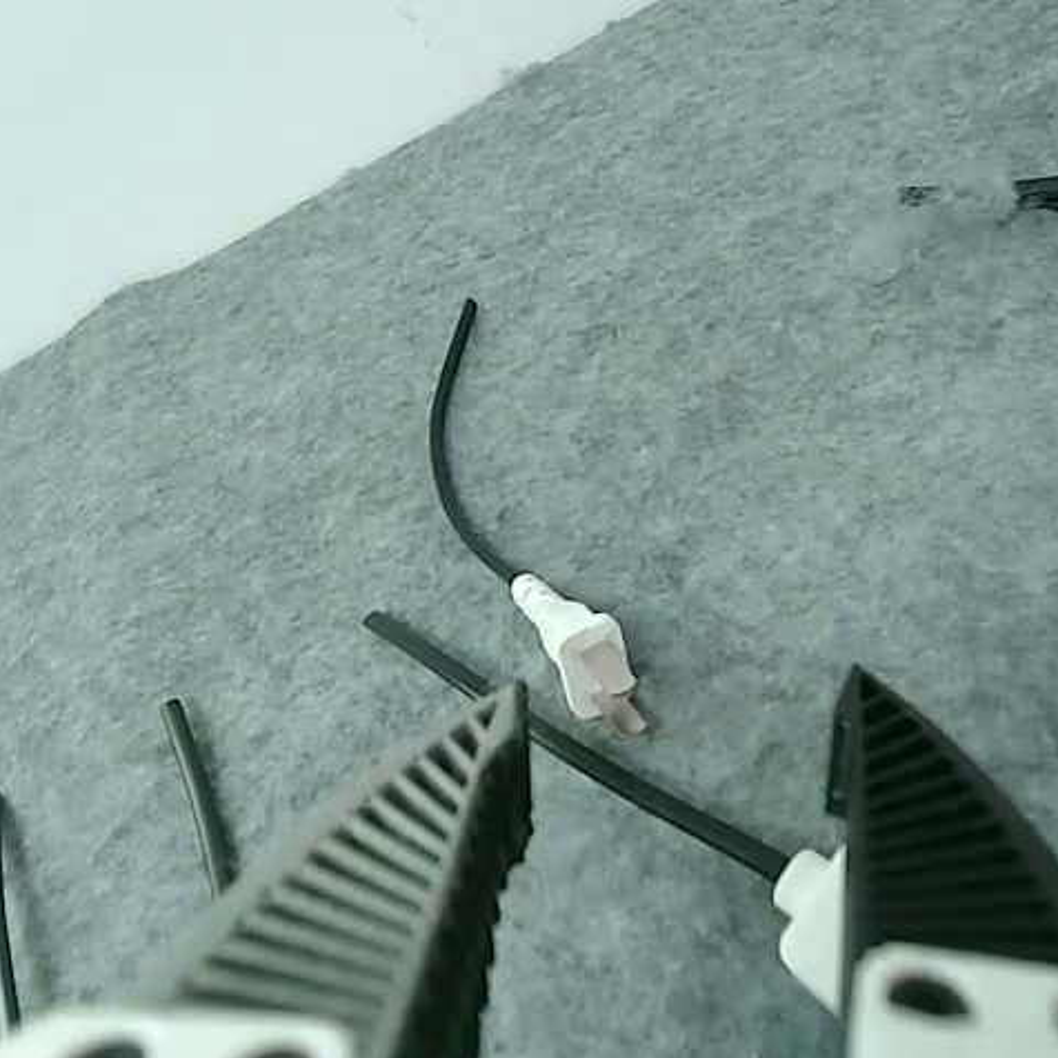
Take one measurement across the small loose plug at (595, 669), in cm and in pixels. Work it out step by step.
Actual size ≈ 3.4 cm
Edge pixels: (556, 592), (627, 733)
Size in pixels = √((627 − 556)² + (733 − 592)²) = 158 px
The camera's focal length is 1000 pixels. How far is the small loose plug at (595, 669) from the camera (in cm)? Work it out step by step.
Distance from the camera = focal length × actual size ÷ size in pixels = 1000 × 3.4 ÷ 158 = 21.5 cm
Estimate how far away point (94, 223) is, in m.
0.394
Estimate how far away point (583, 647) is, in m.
0.203
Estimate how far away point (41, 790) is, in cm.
26.9
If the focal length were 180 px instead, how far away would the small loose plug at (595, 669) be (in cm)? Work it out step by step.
Distance from the camera = focal length × actual size ÷ size in pixels = 180 × 3.4 ÷ 158 = 3.9 cm
